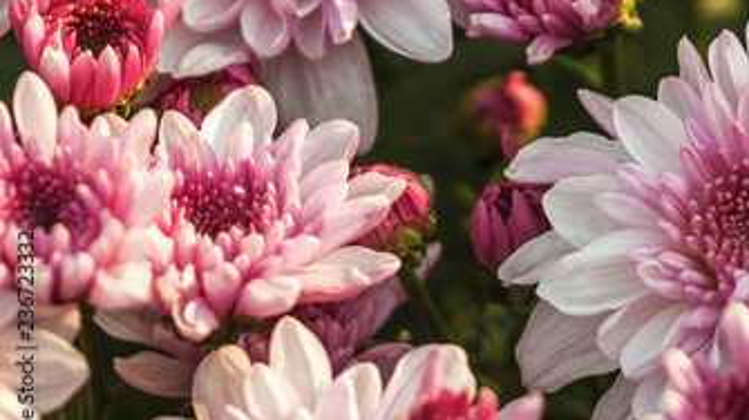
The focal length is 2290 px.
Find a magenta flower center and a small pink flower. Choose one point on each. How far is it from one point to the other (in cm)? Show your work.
Magenta flower center: at (747, 213), depth ~ 32.9 cm
Small pink flower: at (262, 217), depth ~ 32.0 cm
Difference across the image ~ 6.9 cm
Depth difference = 32.9 - 32.0 = 0.9 cm
Total distance = sqrt(difference across the image**2 + depth difference**2) = sqrt(6.9**2 + 0.9**2) = 7.0 cm
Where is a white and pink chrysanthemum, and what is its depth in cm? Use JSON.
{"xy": [738, 197], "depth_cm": 33.1}
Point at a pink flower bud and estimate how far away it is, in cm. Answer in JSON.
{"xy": [206, 90], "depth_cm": 35.8}
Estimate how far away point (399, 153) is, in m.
0.417
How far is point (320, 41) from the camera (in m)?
0.367
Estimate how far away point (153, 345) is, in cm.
34.2
